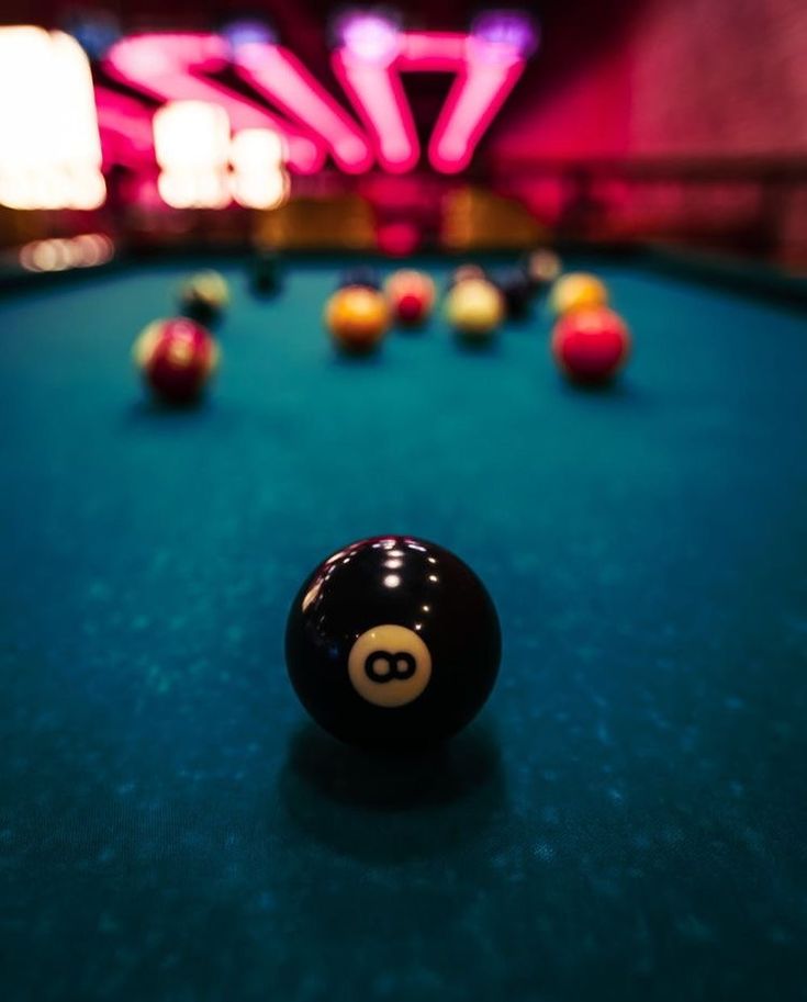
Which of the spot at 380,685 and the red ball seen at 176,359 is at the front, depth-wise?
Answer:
spot at 380,685
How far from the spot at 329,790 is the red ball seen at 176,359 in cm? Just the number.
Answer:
33.3
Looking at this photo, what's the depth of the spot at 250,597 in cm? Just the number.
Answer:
63.5
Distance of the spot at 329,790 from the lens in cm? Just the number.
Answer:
57.7
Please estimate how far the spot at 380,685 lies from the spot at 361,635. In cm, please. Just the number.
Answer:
2.5
